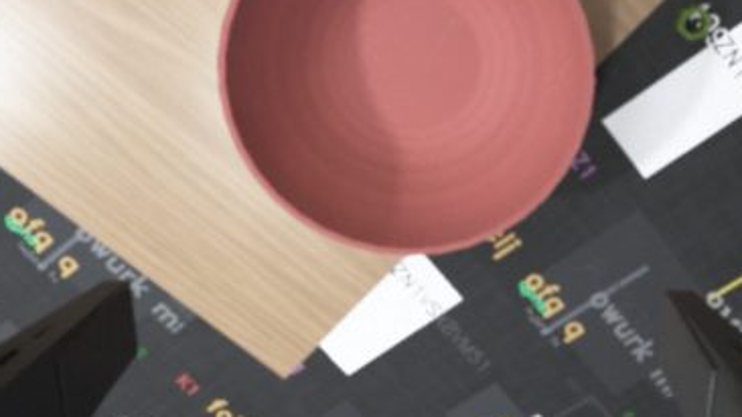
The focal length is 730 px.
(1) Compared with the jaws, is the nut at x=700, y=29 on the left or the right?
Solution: right
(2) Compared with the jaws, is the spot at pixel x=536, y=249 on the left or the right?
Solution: right
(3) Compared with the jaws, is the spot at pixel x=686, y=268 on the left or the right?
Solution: right
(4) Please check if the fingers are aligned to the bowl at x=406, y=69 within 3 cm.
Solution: yes
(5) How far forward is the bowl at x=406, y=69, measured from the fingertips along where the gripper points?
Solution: 0.197 m
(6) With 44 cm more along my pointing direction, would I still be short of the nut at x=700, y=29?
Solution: no
